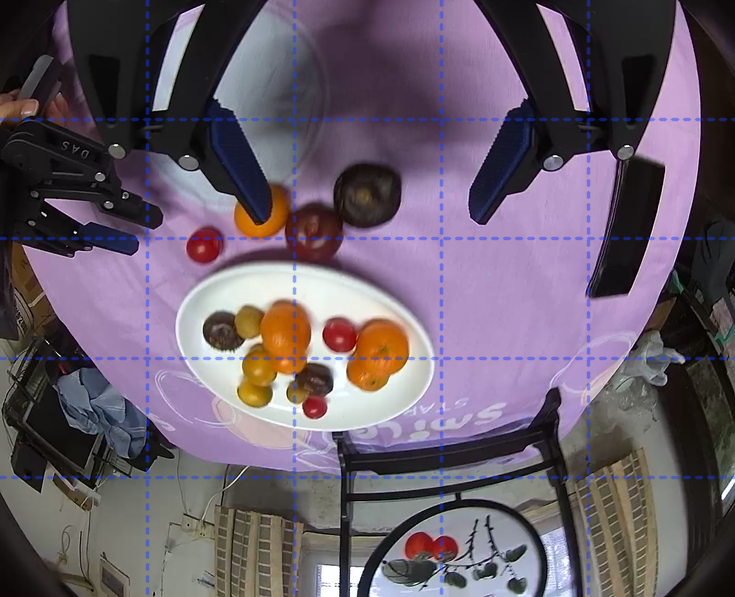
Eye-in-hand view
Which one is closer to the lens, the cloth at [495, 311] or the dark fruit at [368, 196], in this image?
dark fruit
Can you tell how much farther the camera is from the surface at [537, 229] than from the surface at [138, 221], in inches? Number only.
2.3
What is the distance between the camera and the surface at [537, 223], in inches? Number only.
7.7
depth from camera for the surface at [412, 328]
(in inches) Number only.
8.8
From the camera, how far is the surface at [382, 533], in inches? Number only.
28.4
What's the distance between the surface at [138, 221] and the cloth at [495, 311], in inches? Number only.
12.0
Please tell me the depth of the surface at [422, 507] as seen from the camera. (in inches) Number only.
30.9
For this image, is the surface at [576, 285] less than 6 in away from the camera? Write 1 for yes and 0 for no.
0
